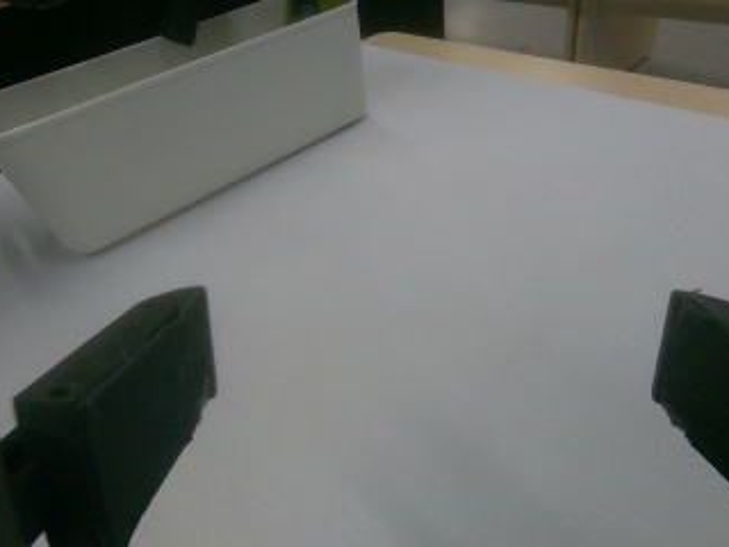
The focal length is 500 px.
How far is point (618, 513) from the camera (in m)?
0.174
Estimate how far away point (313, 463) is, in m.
0.205
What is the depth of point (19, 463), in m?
0.055
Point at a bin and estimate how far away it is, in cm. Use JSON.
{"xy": [167, 126], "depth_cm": 32.6}
